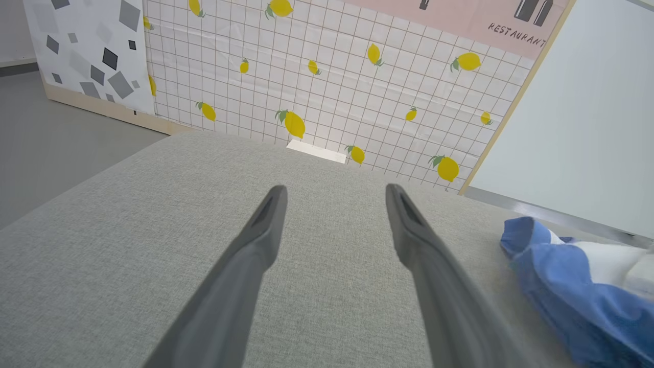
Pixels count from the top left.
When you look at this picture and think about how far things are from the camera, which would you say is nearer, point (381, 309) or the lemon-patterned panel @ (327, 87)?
point (381, 309)
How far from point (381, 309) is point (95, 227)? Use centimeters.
about 26.0 cm
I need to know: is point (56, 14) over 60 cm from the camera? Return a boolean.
true
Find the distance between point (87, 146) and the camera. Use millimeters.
about 861 mm
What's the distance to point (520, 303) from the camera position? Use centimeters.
about 24.1 cm
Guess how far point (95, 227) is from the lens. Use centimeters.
about 21.7 cm
